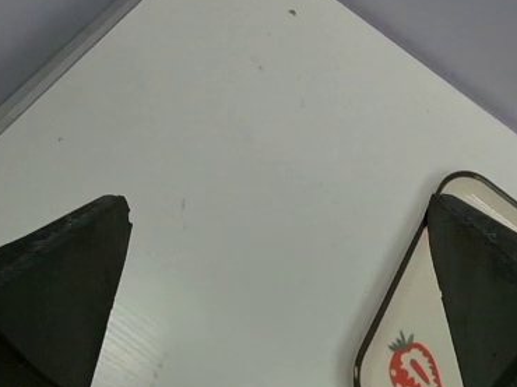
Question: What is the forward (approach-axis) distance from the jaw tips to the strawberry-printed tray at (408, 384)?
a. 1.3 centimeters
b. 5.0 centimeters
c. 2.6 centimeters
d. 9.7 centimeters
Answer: b

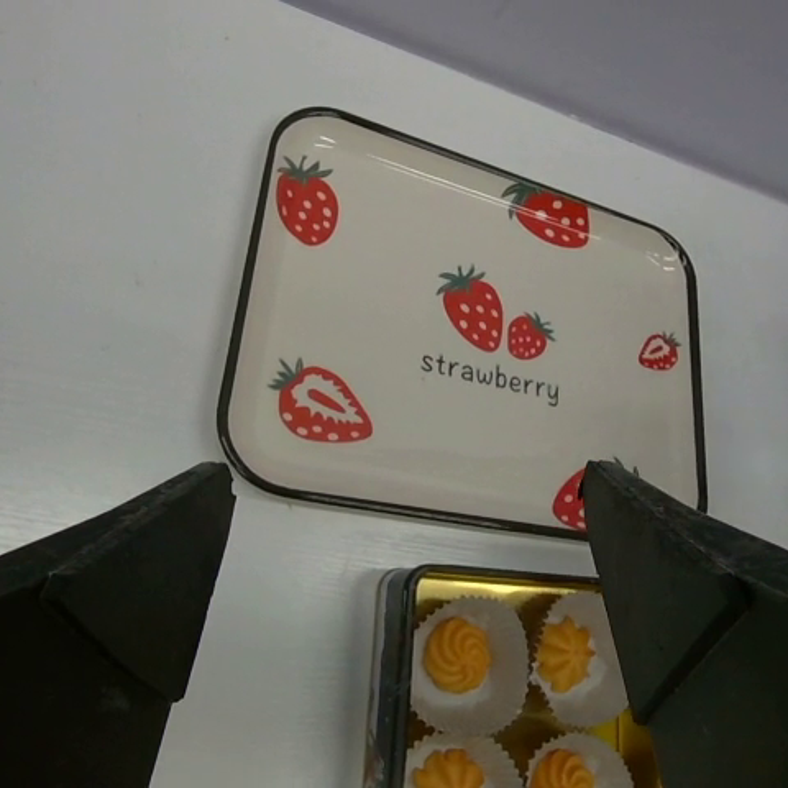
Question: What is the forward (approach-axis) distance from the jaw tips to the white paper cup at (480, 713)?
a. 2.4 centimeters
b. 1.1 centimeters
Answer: b

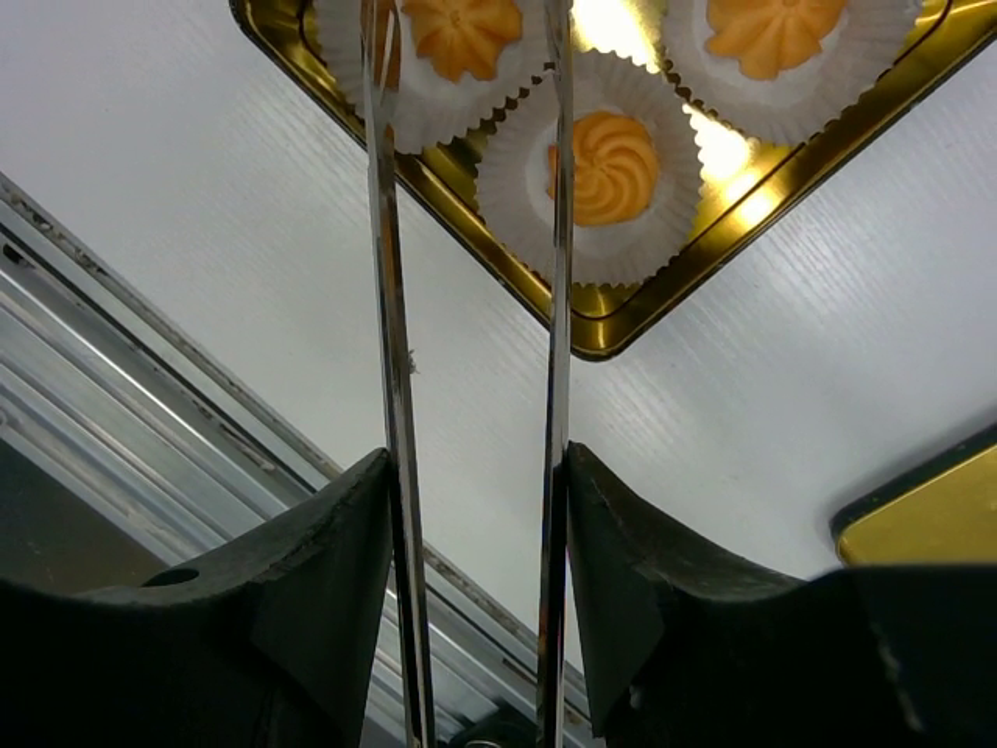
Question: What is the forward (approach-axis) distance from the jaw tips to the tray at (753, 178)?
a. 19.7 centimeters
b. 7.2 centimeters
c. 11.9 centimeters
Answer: c

